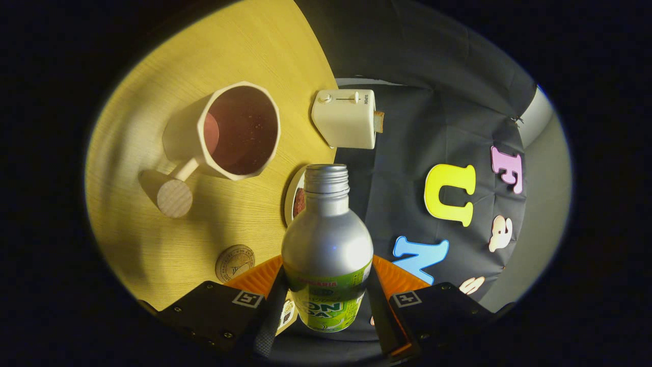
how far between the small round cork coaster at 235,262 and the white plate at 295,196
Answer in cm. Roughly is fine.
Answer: 21 cm
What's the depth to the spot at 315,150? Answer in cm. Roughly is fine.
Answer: 53 cm
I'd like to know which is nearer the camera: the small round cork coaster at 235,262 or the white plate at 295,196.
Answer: the small round cork coaster
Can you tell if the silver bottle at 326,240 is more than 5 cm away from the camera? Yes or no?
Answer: yes
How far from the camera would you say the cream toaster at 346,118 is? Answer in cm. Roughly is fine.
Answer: 39 cm
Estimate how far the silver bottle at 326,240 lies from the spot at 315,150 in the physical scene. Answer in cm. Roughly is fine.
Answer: 47 cm
